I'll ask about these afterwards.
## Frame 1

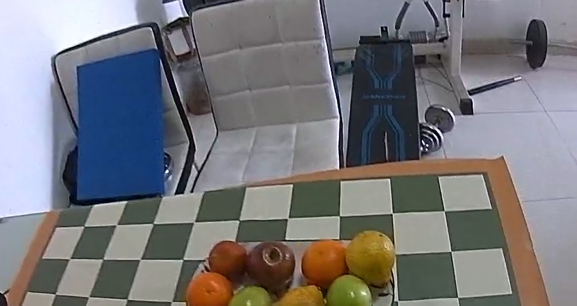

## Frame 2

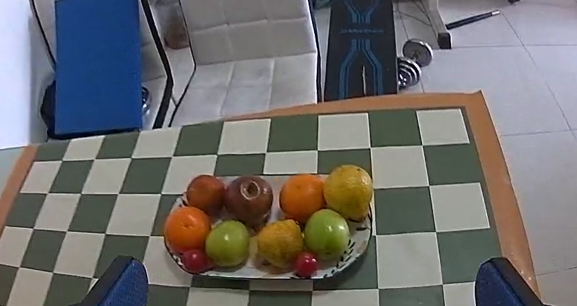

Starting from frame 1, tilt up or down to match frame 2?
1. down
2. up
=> 1
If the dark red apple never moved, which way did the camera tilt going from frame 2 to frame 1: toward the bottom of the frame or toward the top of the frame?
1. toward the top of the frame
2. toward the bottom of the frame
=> 1
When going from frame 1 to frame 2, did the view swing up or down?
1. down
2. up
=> 1
